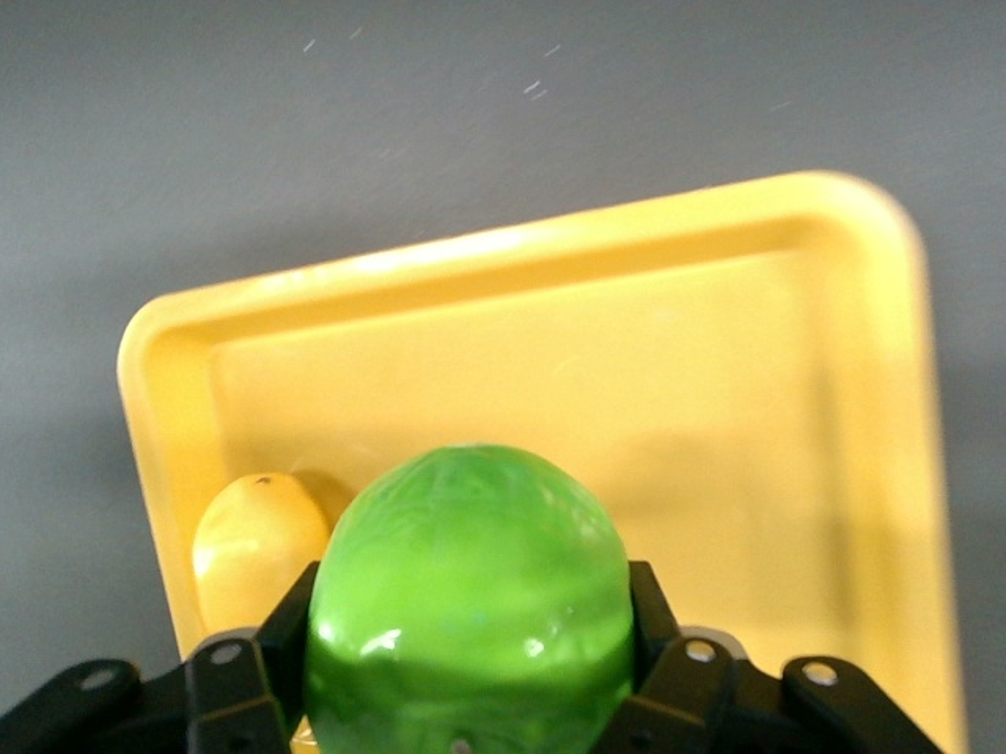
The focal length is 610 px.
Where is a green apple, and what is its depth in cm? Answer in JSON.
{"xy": [469, 621], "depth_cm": 10.3}
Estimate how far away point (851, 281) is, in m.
0.211
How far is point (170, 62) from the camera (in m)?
0.286
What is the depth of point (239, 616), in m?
0.251
